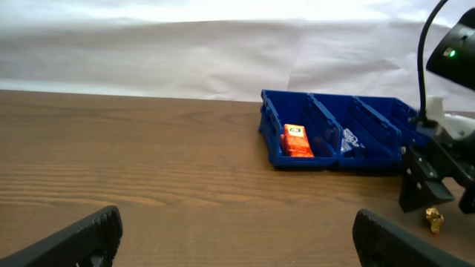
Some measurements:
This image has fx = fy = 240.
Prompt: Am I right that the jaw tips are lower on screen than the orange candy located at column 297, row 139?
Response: Yes

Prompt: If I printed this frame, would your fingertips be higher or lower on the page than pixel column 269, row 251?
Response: Higher

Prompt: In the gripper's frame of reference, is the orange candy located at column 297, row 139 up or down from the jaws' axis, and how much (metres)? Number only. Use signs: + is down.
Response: +0.113

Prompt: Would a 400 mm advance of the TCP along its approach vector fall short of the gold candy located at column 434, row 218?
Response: No

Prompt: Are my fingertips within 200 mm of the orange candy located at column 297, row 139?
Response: No

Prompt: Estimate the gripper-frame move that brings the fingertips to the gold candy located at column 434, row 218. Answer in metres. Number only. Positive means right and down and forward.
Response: (+0.262, +0.171, +0.184)

